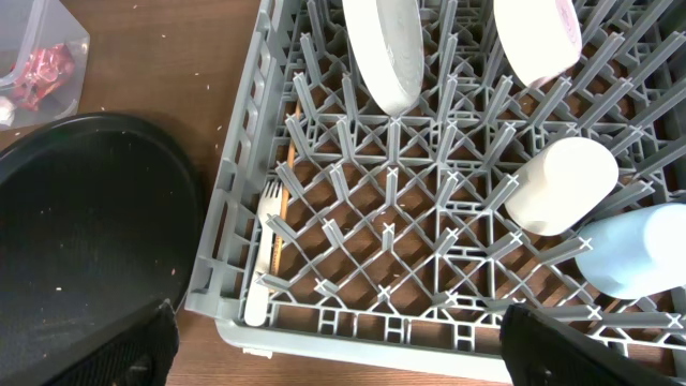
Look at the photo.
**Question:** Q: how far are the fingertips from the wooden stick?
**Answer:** About 34.0 cm.

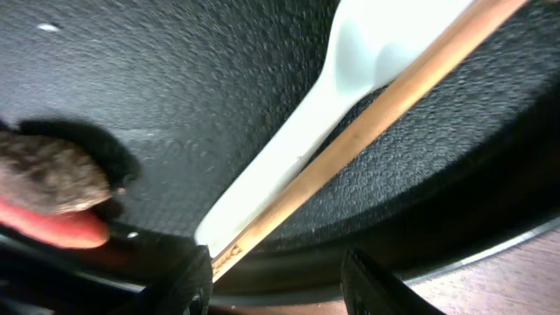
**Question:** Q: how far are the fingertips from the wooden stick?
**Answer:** About 8.8 cm.

